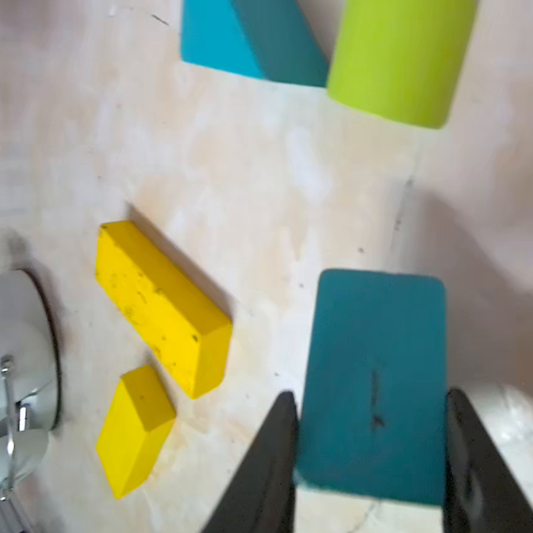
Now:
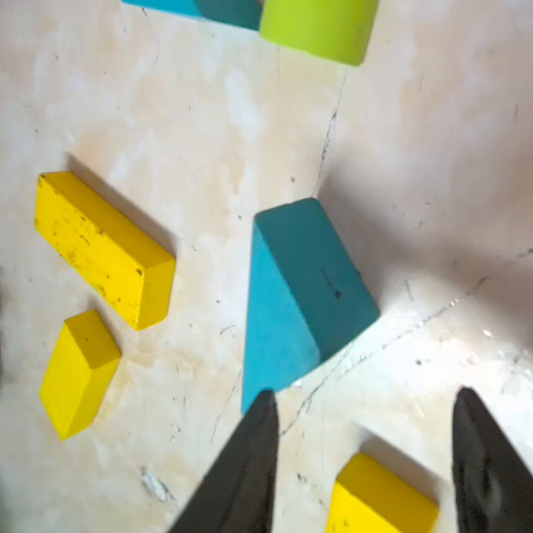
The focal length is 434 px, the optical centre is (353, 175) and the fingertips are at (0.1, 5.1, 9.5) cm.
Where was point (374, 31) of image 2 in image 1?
[460, 89]
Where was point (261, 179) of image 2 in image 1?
[325, 246]
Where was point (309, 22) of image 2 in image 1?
[381, 82]
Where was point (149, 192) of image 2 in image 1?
[206, 249]
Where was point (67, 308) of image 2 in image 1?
[124, 359]
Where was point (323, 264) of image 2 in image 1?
[380, 364]
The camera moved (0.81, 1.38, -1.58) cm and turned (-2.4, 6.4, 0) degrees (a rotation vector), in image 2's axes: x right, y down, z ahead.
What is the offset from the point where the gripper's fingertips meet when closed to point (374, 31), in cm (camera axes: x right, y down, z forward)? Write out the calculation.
Match in image 1: (460, 89)
Lens distortion: small, but non-square pixels can throw off triangulation
Depth by eye ≈ 12.3 cm
Right of the camera ≈ 0.6 cm
Down from the camera ≈ -3.8 cm
Offset = (right, down, depth) - fingertips = (0.6, -3.8, 12.3) - (0.1, 5.1, 9.5) = (0.5, -8.9, 2.8) cm
If I closed now, would that point be between the fingertips? no
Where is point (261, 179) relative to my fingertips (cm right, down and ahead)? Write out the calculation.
Match in image 1: (325, 246)
Lens distortion: small, but non-square pixels can throw off triangulation
Depth by eye ≈ 15.2 cm
Right of the camera = (x - centre x) × depth / focal length = (261 - 353) × 15.2 / 434 = -3.2 cm
Down from the camera = (y - centre y) × depth / focal length = (179 - 175) × 15.2 / 434 = 0.1 cm
Offset = (right, down, depth) - fingertips = (-3.2, 0.1, 15.2) - (0.1, 5.1, 9.5) = (-3.3, -5.0, 5.7) cm
If I closed now, would that point be between the fingertips? no
